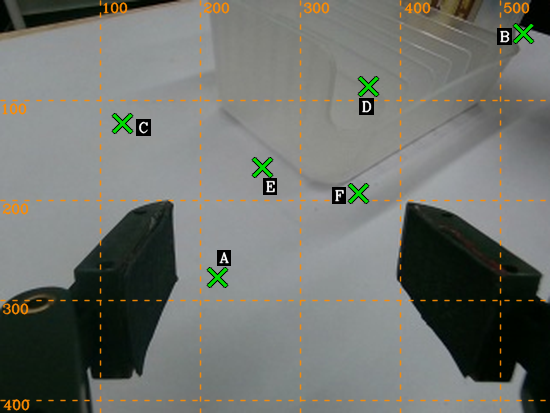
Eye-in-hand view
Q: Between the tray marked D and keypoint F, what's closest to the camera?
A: keypoint F
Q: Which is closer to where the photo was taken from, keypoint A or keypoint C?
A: keypoint A
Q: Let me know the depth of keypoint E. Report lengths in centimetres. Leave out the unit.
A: 25.8
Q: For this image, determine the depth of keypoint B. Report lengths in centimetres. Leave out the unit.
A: 48.3
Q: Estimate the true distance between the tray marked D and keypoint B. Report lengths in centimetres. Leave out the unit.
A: 30.1
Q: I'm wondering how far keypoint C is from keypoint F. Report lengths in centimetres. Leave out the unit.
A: 18.0
